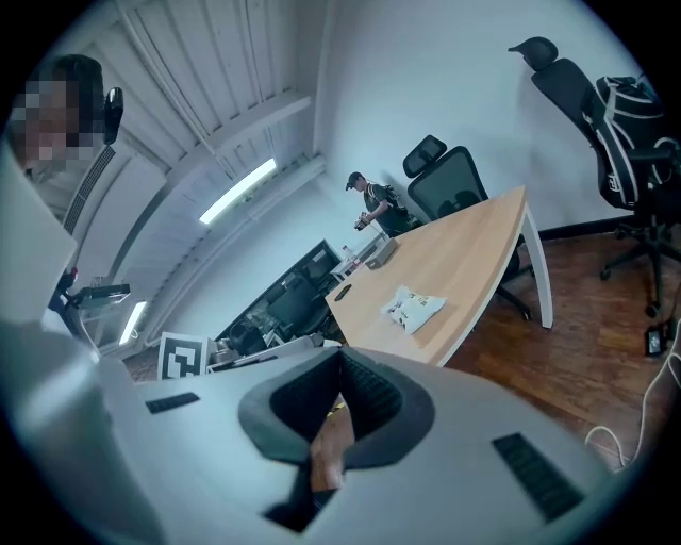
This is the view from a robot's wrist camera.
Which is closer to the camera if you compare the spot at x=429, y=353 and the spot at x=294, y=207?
the spot at x=429, y=353
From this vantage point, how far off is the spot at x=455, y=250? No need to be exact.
about 45 cm
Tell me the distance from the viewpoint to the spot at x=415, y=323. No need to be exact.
about 31 cm
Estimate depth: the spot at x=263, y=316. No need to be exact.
about 323 cm
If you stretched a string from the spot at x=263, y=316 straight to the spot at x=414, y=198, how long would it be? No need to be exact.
about 346 cm
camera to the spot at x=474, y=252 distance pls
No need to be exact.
about 36 cm
